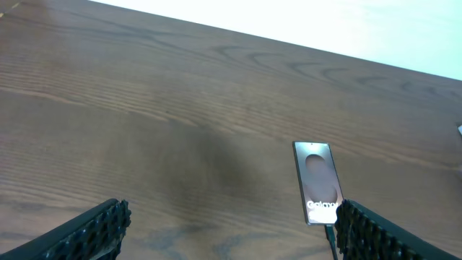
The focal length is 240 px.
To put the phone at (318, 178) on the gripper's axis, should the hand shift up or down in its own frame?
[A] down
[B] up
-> A
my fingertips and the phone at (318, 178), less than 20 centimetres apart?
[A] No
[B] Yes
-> A
